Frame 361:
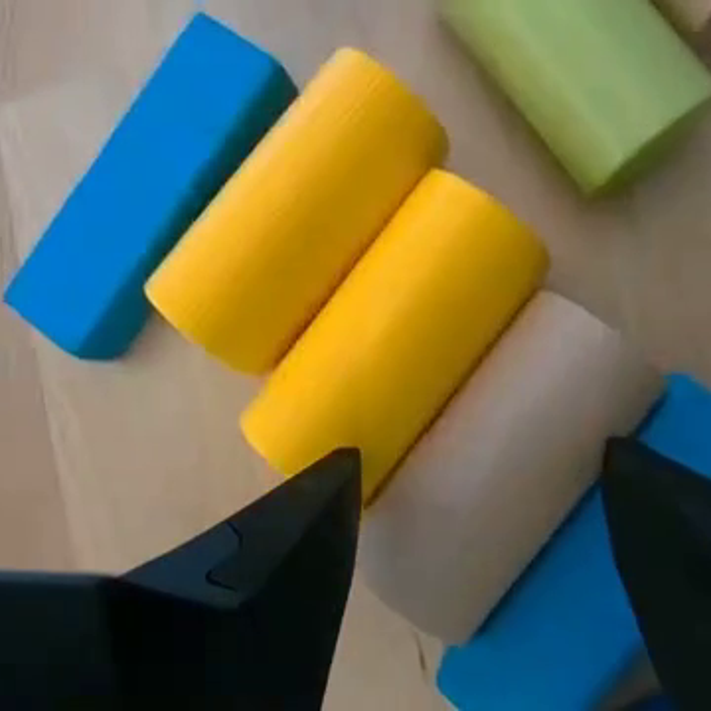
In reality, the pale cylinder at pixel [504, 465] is 2.8 cm wide.
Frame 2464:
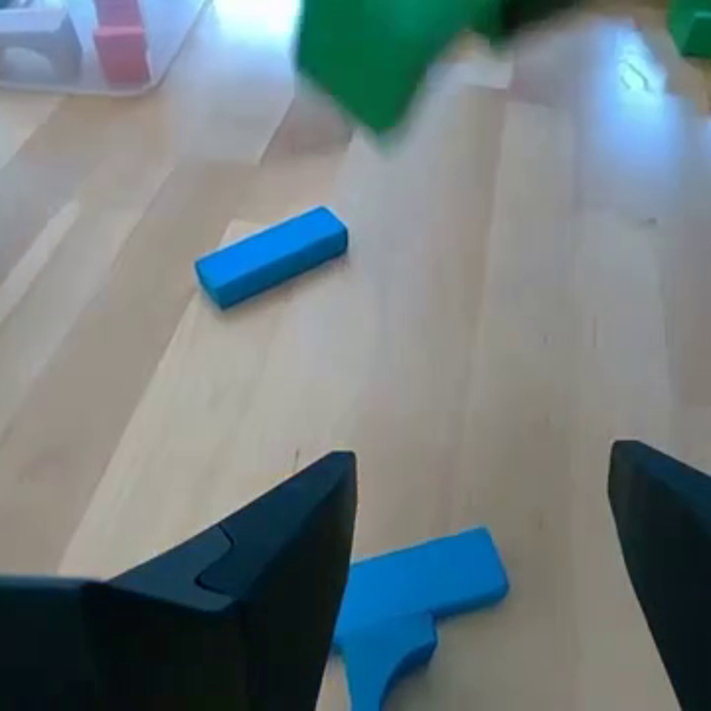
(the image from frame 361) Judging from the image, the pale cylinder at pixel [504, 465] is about 6.2 cm long.
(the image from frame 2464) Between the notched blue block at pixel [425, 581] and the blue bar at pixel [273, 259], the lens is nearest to the notched blue block.
